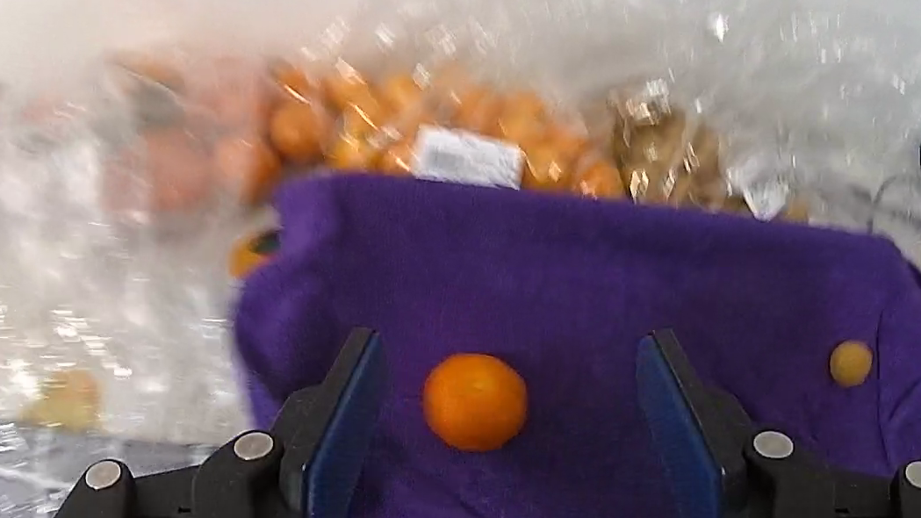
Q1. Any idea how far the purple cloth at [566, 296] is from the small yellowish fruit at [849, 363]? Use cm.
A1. 15.4cm

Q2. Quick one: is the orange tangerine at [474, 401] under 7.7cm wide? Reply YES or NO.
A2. YES

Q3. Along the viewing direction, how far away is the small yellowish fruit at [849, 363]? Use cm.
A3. 22.9cm

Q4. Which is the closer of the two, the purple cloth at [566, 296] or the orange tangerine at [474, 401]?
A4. The orange tangerine

